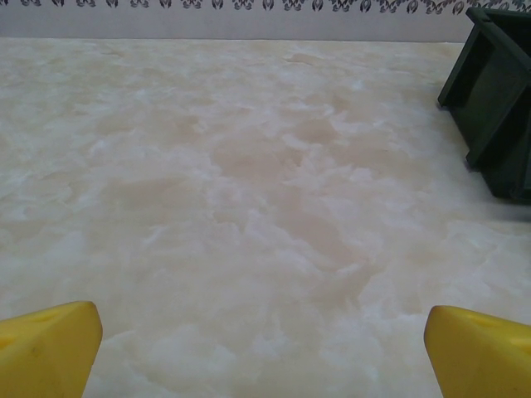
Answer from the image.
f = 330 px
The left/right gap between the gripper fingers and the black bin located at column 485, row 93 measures 18 cm right.
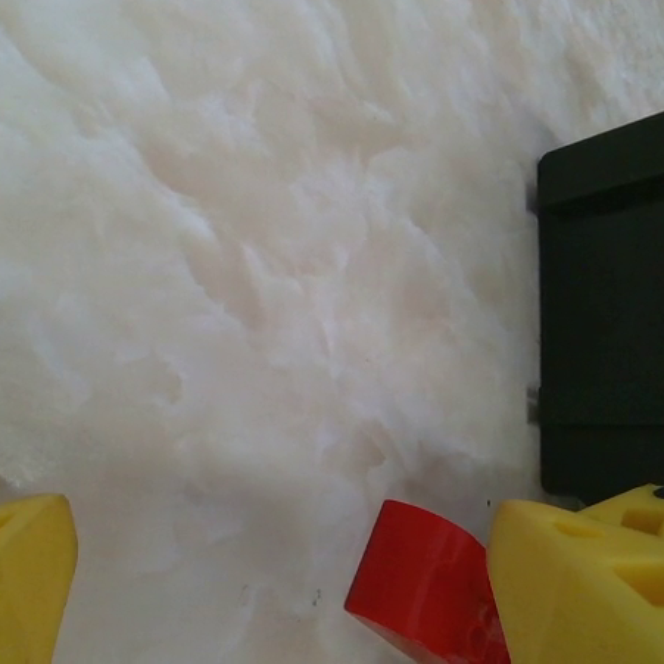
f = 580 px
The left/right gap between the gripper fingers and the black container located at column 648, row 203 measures 14 cm right.
